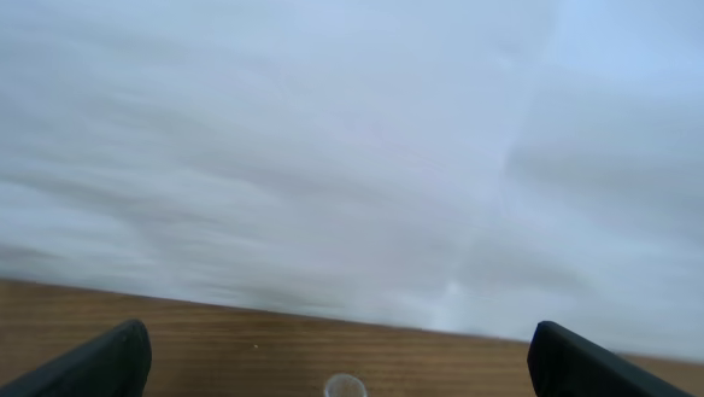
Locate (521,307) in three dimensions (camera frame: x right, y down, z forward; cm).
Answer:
(14.6, 9.4, 34.1)

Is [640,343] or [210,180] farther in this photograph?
[640,343]

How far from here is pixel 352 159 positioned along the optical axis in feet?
0.85

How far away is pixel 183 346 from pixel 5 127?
203mm

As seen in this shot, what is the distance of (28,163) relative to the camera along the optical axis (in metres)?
0.28

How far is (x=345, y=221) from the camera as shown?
289 millimetres

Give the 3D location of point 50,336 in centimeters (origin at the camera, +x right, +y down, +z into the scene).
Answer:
(-23.8, 10.8, 29.4)

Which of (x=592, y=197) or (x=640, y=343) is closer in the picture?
(x=592, y=197)

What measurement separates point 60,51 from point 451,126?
0.24m

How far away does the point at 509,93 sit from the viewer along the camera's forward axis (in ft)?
0.77

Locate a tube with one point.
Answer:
(345,393)

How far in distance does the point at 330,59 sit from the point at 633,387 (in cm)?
20.5

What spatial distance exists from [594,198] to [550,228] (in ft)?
0.12

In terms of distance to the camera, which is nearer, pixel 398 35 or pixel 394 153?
pixel 398 35

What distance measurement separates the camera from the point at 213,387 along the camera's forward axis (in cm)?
27.9

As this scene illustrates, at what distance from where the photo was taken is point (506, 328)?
1.156 feet

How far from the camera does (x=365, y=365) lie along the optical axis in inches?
12.25

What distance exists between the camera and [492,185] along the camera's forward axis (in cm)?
26.8
